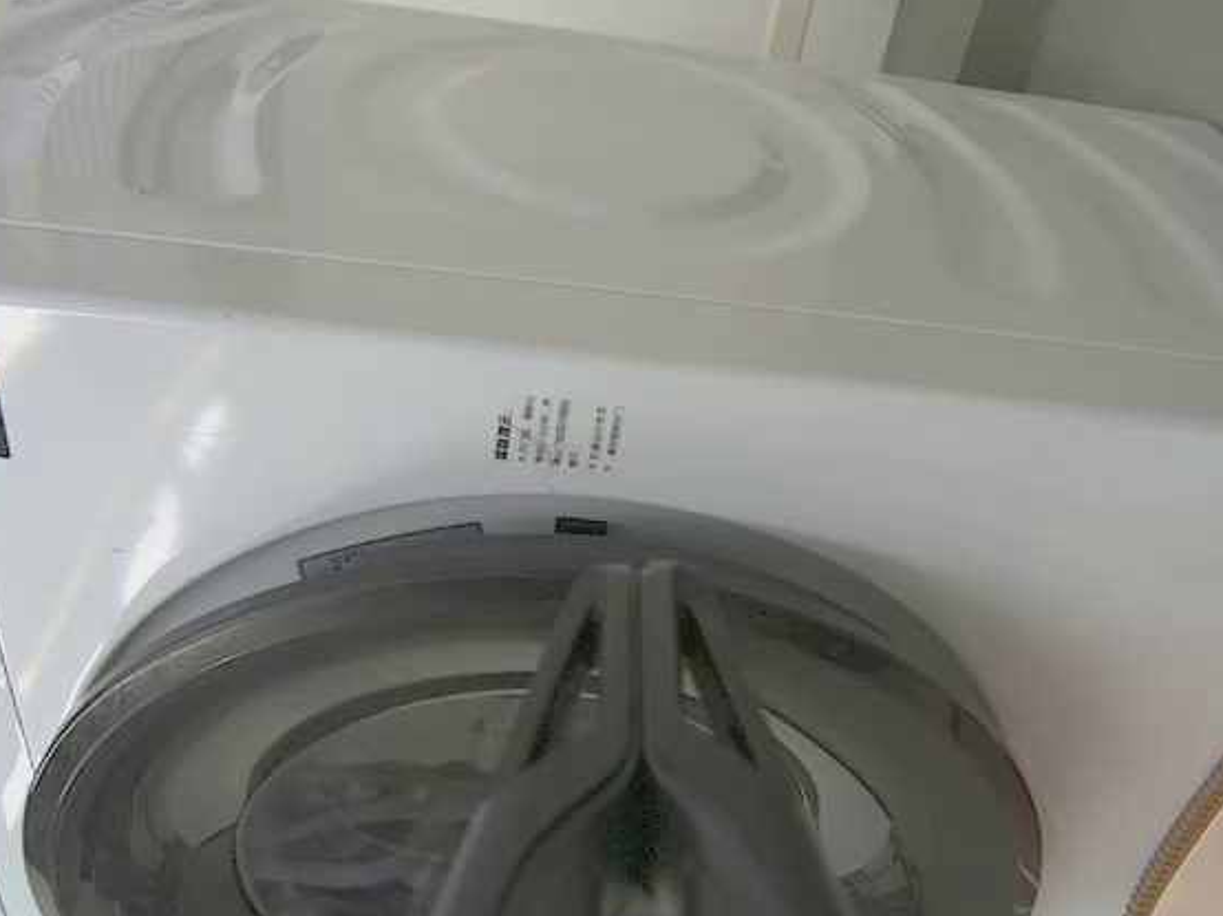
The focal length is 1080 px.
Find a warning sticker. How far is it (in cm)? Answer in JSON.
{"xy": [564, 431], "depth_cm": 40.7}
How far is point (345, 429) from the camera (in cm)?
41.0
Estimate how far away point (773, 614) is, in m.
0.403
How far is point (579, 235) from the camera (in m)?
0.469
